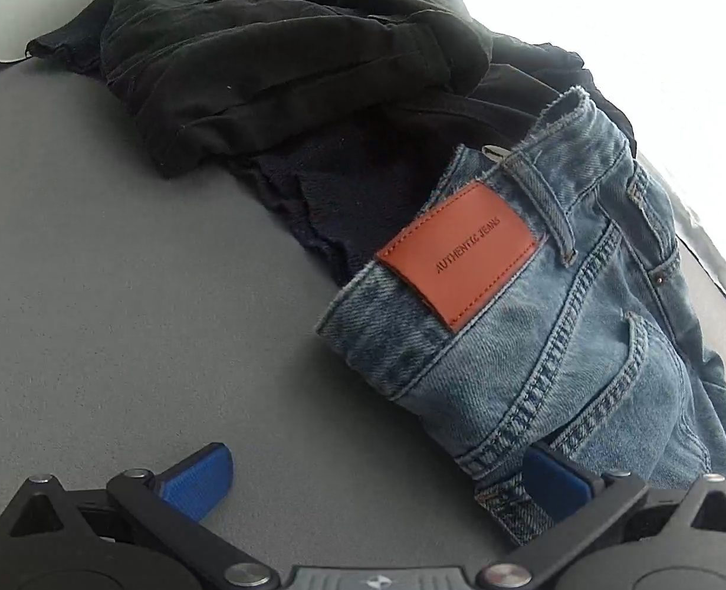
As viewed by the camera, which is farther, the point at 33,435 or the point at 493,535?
the point at 493,535

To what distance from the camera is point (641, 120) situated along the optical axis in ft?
1.46

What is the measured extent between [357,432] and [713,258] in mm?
511

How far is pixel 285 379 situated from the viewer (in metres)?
0.18

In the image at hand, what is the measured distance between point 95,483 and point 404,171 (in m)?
0.23

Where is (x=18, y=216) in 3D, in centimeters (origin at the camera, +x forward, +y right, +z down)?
(17.4, -17.7, -4.6)

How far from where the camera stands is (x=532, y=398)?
0.16 metres

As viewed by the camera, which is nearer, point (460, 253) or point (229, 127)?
point (460, 253)

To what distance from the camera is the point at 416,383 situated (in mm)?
159

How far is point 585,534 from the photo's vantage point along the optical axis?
6.3 centimetres

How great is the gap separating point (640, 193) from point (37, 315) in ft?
1.04

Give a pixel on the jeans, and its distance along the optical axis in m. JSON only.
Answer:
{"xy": [555, 327], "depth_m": 0.172}

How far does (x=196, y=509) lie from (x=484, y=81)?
11.30 inches

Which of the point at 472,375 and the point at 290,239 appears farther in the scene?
the point at 290,239

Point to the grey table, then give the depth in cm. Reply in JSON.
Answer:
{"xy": [84, 268], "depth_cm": 17.4}

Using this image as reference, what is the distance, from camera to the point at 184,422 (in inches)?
6.10

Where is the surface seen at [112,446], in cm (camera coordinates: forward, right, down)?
(13.9, -9.5, 5.4)

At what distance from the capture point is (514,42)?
1.104 ft

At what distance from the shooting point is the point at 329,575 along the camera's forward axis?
0.186ft
